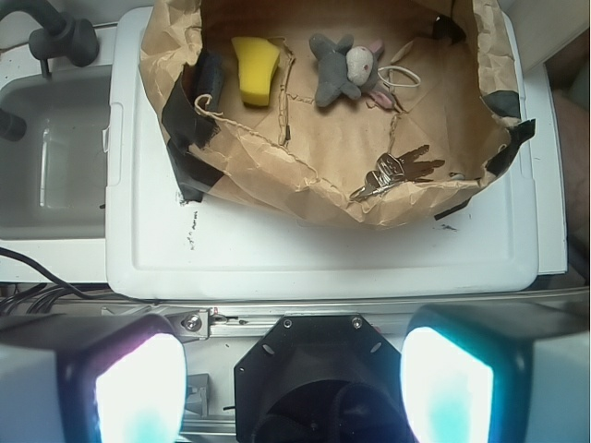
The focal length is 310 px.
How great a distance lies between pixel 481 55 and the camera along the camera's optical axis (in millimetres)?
182

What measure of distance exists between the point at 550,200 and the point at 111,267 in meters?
0.437

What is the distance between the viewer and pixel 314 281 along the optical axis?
0.922 feet

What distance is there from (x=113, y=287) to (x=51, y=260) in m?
0.077

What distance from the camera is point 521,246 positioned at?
278mm

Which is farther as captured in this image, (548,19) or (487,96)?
(548,19)

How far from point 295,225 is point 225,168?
11.9cm

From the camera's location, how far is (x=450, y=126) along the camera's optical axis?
279 millimetres

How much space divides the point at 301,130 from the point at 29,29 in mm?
336

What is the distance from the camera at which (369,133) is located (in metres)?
0.288

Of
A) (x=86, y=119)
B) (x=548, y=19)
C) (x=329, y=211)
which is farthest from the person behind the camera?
(x=86, y=119)

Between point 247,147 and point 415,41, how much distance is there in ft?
0.763

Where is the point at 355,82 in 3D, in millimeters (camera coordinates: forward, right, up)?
(263, 65, 126)

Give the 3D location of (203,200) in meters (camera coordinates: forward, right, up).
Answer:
(0.290, -0.074, 0.024)

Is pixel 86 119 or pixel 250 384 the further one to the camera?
pixel 86 119

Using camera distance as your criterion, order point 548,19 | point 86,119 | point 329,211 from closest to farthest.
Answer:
point 329,211, point 548,19, point 86,119

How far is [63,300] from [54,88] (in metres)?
0.236

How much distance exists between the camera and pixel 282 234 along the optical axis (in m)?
0.285

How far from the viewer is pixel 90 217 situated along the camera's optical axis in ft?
1.081

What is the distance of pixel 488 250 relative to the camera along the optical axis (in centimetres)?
27.9

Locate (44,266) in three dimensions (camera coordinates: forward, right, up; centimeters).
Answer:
(29.6, -24.2, -4.1)

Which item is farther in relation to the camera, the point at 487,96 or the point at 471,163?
the point at 471,163

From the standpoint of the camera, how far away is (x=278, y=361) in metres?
0.245
